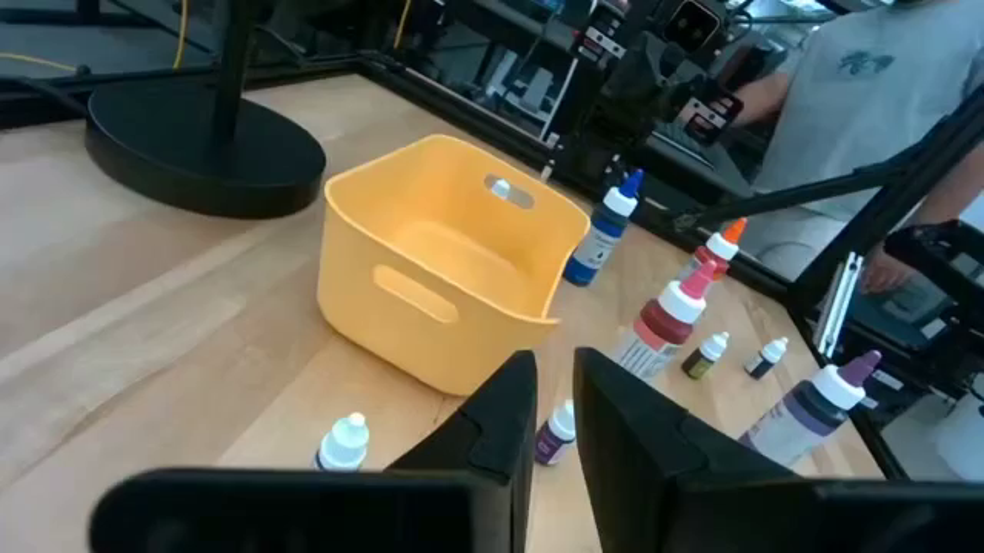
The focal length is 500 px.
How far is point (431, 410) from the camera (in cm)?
26.4
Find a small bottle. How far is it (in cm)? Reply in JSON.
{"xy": [609, 217], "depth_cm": 44.4}
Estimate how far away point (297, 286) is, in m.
0.286
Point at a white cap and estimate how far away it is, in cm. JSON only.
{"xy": [346, 440], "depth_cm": 19.5}
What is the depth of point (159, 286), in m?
0.244
